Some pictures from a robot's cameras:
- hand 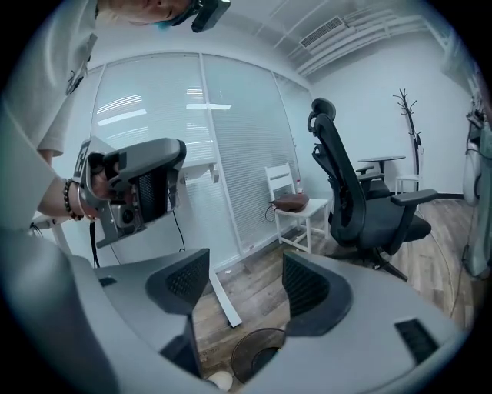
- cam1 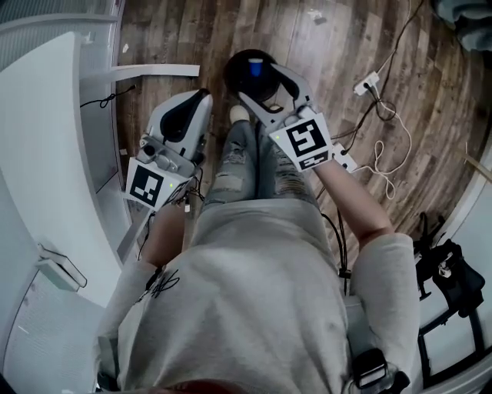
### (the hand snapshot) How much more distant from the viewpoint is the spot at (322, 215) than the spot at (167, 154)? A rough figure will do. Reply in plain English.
Roughly 151 centimeters farther from the camera.

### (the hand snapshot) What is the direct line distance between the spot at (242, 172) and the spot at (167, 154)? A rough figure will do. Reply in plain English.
The distance is about 102 centimeters.

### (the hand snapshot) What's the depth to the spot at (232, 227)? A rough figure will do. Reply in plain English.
Close to 108 centimeters.

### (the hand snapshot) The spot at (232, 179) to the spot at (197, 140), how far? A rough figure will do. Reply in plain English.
46 centimeters or so.

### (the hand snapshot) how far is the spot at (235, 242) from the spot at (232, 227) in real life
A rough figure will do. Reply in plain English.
It comes to 16 centimeters.

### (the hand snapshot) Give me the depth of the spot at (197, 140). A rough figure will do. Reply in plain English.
Roughly 90 centimeters from the viewpoint.

